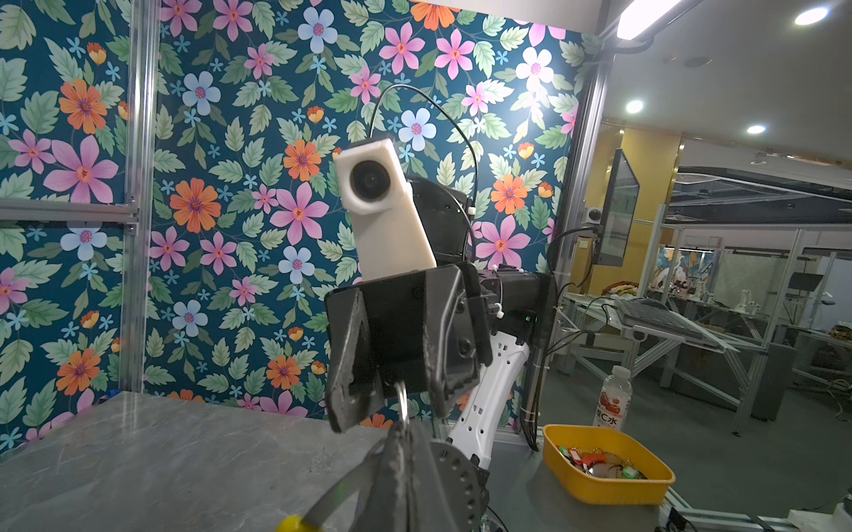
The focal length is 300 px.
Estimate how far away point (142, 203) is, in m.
0.704
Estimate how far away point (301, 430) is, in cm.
67.7
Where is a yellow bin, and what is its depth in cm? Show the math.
Pixel: (593, 490)
Edge pixels: (545, 463), (669, 468)
Size in pixels = sqrt((669 - 545)^2 + (468 - 463)^2) = 124 px
True size: about 25.5 cm
Distance from the camera = focal length * true size / size in pixels = 300 * 25.5 / 124 = 61.7 cm
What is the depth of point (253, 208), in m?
0.726
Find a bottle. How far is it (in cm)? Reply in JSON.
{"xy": [613, 401], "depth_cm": 78.5}
